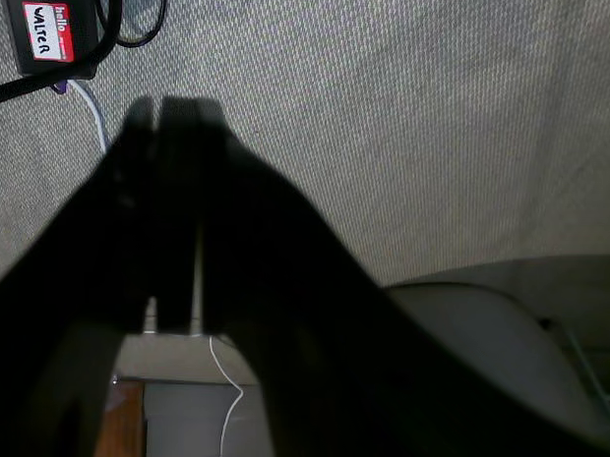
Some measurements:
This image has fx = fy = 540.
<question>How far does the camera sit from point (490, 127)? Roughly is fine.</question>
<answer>91 cm.</answer>
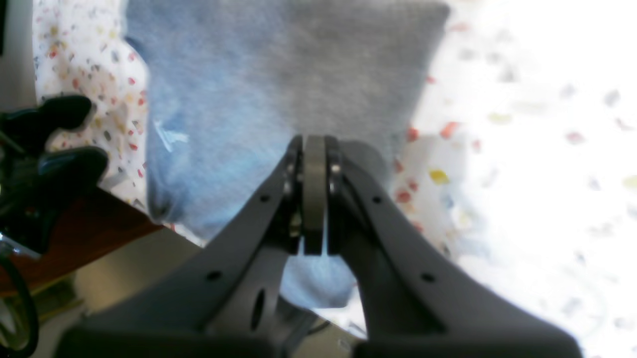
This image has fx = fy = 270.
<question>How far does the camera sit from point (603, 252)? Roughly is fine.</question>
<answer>15 cm.</answer>
